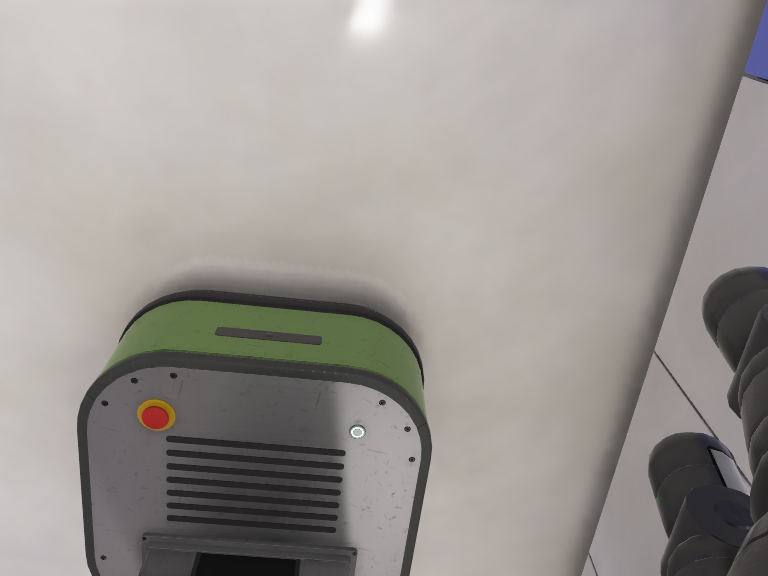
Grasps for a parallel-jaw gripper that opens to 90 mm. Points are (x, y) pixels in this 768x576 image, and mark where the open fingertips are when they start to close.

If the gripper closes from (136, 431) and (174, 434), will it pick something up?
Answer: No

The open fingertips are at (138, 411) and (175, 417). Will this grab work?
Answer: Yes

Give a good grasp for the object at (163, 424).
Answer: [[136, 406], [177, 422]]

